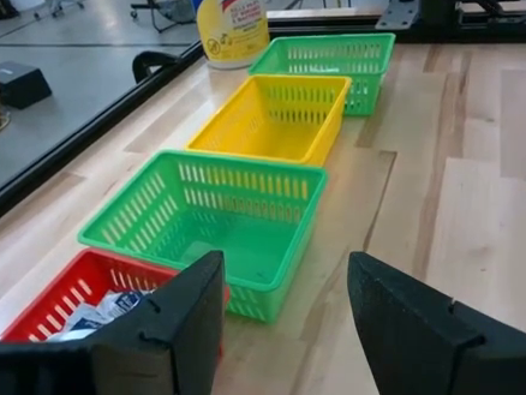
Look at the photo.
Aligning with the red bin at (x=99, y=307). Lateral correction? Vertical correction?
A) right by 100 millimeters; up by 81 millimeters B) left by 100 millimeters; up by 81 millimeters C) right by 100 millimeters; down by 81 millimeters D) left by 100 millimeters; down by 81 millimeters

D

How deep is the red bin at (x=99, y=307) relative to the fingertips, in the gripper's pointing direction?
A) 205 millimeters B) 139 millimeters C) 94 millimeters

C

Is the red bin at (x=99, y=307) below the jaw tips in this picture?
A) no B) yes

B

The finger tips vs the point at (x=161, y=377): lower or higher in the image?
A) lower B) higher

B

